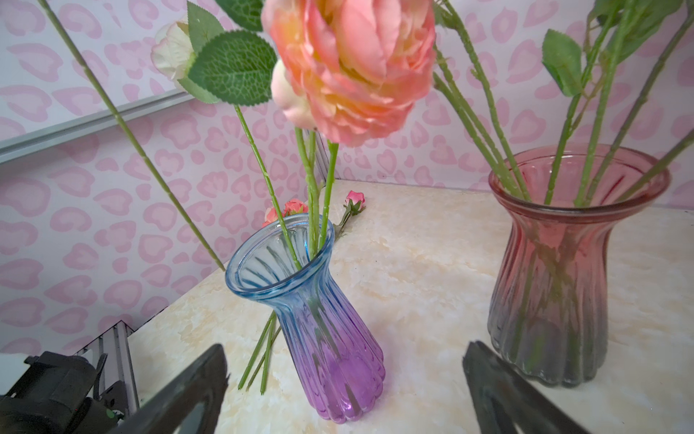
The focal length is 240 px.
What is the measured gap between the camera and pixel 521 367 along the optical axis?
0.26 meters

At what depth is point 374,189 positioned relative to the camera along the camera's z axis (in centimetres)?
75.2

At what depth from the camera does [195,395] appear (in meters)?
0.07

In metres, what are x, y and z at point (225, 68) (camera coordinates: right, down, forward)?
(-0.053, -0.063, 0.109)

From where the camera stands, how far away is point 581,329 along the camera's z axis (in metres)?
0.21

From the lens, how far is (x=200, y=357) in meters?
0.08

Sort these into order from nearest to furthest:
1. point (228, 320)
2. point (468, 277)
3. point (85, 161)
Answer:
point (468, 277), point (228, 320), point (85, 161)

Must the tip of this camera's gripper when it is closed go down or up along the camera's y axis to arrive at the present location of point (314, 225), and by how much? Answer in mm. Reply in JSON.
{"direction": "up", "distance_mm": 46}

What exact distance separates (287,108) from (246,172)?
72.7cm

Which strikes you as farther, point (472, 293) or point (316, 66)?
point (472, 293)

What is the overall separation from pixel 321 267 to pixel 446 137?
0.53m

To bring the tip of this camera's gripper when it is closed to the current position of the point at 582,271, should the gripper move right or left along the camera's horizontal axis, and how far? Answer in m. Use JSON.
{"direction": "right", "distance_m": 0.191}

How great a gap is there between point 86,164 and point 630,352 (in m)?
0.94

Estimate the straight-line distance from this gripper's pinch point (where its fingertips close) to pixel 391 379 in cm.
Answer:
26.6

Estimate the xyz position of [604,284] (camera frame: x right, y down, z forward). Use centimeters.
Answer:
(22.0, 5.2, 20.4)

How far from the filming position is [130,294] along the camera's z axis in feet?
2.00

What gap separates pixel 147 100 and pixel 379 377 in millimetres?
698

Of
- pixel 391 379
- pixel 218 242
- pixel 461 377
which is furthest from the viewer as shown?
pixel 218 242

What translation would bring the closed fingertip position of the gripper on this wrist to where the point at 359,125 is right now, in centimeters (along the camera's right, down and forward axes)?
(0.6, -8.8, 0.8)

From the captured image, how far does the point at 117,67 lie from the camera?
1.734 feet

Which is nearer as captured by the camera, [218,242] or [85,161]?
[85,161]

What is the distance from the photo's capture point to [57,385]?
0.980 feet

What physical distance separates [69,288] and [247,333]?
44.1 centimetres

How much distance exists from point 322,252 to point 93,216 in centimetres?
65.2

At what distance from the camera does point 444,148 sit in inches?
24.16

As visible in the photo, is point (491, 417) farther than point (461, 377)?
No

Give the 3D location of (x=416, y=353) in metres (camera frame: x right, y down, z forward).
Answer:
(0.098, 0.171, 0.328)
